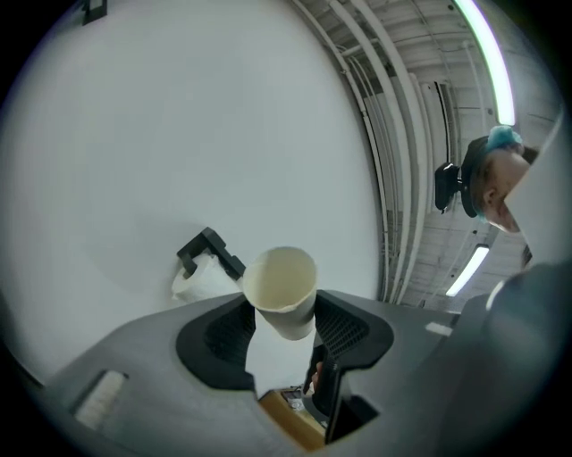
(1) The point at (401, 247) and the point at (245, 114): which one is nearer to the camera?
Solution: The point at (245, 114) is closest.
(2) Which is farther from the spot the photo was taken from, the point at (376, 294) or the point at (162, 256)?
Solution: The point at (376, 294).
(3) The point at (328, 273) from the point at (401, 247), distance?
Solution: It comes to 1.529 m.
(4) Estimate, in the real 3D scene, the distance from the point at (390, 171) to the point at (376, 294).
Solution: Just about 2.501 m.
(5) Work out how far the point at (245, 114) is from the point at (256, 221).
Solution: That's roughly 0.334 m.
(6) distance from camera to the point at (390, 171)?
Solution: That's 1.129 m.
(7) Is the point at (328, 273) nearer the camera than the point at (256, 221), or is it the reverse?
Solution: The nearer one is the point at (256, 221).
